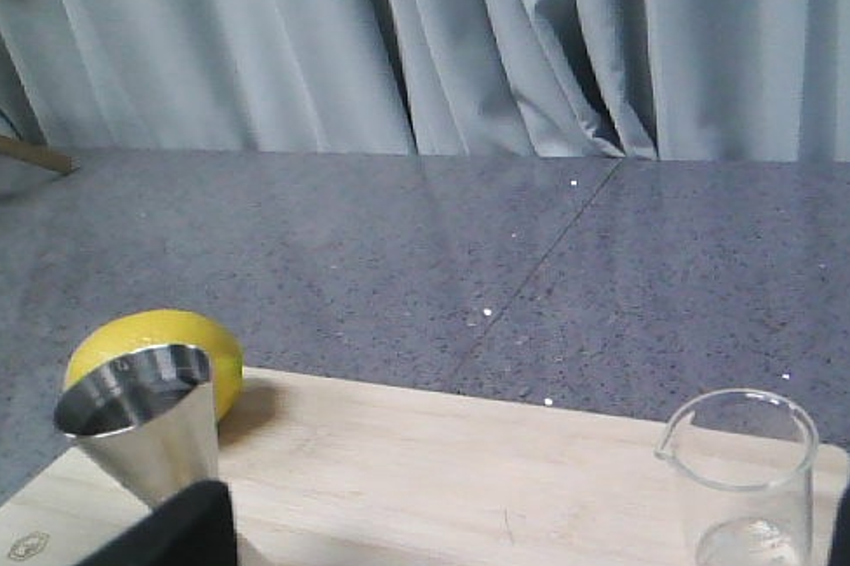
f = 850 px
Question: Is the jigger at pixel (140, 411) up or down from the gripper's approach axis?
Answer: down

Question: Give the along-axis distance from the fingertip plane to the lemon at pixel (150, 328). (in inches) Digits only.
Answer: 10.8

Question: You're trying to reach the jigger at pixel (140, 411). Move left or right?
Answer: left

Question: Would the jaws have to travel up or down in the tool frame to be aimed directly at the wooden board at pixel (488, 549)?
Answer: down

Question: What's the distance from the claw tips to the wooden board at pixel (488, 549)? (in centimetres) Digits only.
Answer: 22.9

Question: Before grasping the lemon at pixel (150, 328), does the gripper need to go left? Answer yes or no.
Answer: Yes

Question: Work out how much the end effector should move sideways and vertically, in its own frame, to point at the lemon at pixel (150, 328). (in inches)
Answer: left by 7.1, then down by 3.1

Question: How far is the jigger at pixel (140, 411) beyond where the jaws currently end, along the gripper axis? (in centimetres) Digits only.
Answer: 14.2

